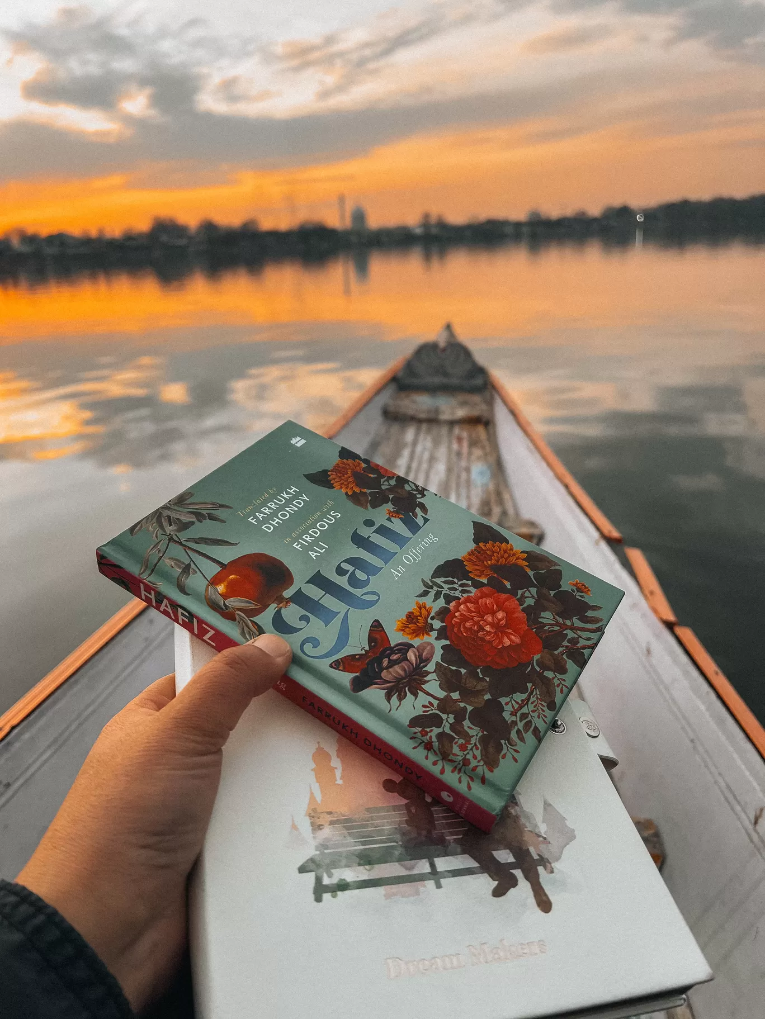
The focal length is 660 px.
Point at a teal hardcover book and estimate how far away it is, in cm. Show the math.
Location: (376, 608)
Edges: (168, 502), (559, 702)
Apparent size = sqrt((559 - 168)^2 + (702 - 502)^2) = 439 px
Real size ≈ 17.8 cm
Distance = focal length * real size / apparent size = 660 * 17.8 / 439 = 26.8 cm
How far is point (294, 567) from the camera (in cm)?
27.5
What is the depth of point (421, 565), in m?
0.286
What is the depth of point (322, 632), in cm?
26.0
